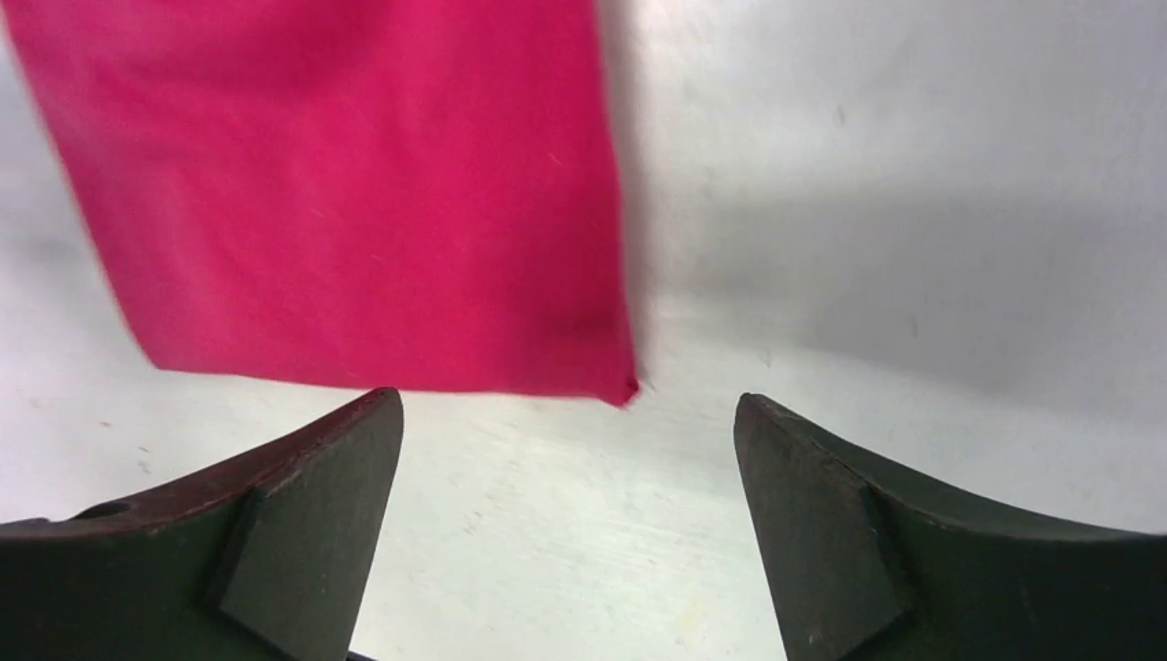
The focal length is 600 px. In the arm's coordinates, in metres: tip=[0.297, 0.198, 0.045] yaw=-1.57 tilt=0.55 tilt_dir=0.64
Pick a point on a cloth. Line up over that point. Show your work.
Cloth: at (337, 159)
Where the gripper would land: (609, 342)
Gap right in the picture ~ -0.092 m
Gap up in the picture ~ 0.048 m
Picture right, in the arm's axes = (cos(yaw), sin(yaw)) = (cos(-1.57), sin(-1.57)) = (0.001, -1.000)
Picture up, in the arm's axes = (-sin(yaw), cos(yaw)) = (1.000, 0.001)
Move = gap right * picture right + gap up * picture up = -0.092 * (0.001, -1.000) + 0.048 * (1.000, 0.001) = (0.048, 0.092) m
Target = tip + move = (0.297, 0.198) + (0.048, 0.092) = (0.345, 0.290) m
Length of the move = sqrt(0.048**2 + 0.092**2) = 0.104 m
Already lined up (within 0.02 m)? 0.104 >= 0.02, so no
